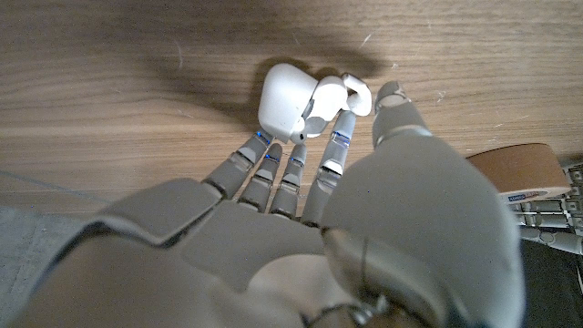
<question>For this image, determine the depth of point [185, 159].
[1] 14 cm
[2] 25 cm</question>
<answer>[2] 25 cm</answer>
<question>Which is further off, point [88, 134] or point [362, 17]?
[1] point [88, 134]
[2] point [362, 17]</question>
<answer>[1] point [88, 134]</answer>
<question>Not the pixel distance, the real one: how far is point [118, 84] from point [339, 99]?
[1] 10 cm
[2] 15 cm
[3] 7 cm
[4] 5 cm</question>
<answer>[2] 15 cm</answer>
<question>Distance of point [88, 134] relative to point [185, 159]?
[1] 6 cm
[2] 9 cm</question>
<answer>[2] 9 cm</answer>
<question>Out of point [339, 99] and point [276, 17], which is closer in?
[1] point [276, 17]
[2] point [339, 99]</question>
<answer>[1] point [276, 17]</answer>
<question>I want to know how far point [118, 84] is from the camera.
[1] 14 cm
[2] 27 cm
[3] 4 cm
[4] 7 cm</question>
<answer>[1] 14 cm</answer>
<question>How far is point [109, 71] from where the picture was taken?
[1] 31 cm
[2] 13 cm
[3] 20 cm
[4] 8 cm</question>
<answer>[2] 13 cm</answer>
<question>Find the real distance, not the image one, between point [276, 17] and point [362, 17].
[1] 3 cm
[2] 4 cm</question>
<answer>[2] 4 cm</answer>
